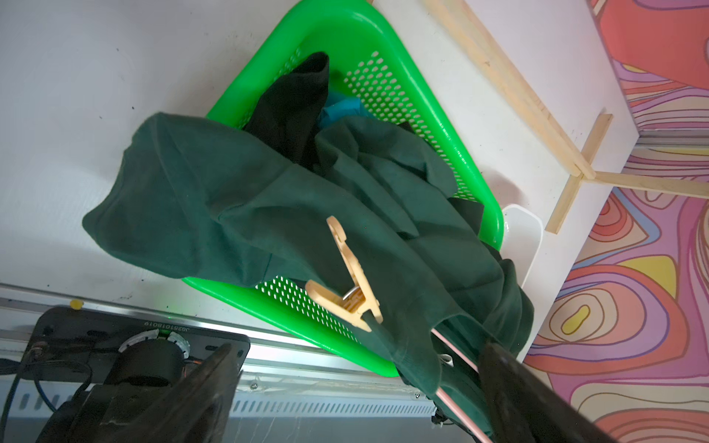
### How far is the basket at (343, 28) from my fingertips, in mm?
236 mm

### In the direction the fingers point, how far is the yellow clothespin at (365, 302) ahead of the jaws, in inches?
1.6 in

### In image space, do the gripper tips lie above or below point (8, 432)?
above

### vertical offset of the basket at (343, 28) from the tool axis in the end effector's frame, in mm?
up by 128 mm

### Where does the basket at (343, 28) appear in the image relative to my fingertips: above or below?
above

